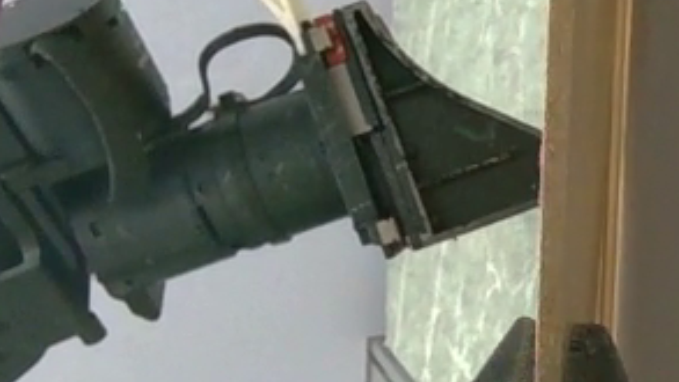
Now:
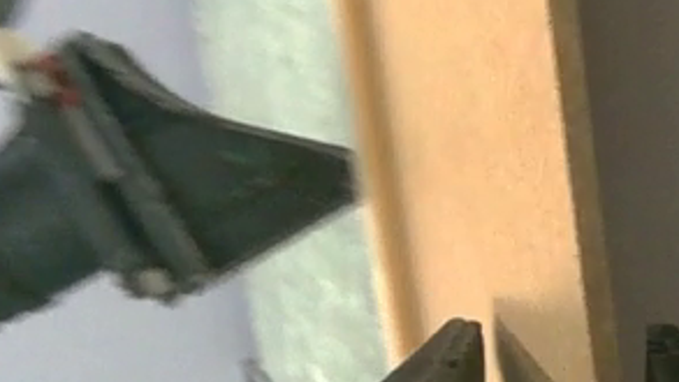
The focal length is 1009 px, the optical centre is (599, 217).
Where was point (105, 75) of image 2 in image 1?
[376, 41]
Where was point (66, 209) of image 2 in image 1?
[321, 155]
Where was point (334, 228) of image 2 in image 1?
[520, 216]
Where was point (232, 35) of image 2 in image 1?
[439, 26]
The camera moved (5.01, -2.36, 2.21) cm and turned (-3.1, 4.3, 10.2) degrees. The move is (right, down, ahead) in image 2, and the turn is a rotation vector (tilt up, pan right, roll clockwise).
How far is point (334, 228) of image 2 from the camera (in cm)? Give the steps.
In image 1: (520, 216)
Lens distortion: small
Corrected for the turn = (520, 216) rotated by (3.1, -4.3, -10.2) degrees = (440, 182)
Parallax in x = 440 - 334 = 106 px
Pixels from centre = 440 - 599 = -159 px
Depth = (focal length * move right - pixels from centre * move ahead) / parallax = (1009 * 5.01 - (-159) * 2.21) / 106 = (5055.09 - (-351.39)) / 106 = 5406.48 / 106 = 51.0 cm
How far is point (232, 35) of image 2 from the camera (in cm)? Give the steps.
In image 1: (439, 26)
Lens distortion: small
Corrected for the turn = (439, 26) rotated by (3.1, -4.3, -10.2) degrees = (321, 5)
Parallax in x = 321 - 232 = 89 px
Pixels from centre = 321 - 599 = -278 px
Depth = (focal length * move right - pixels from centre * move ahead) / parallax = (1009 * 5.01 - (-278) * 2.21) / 89 = (5055.09 - (-614.38)) / 89 = 5669.47 / 89 = 63.7 cm
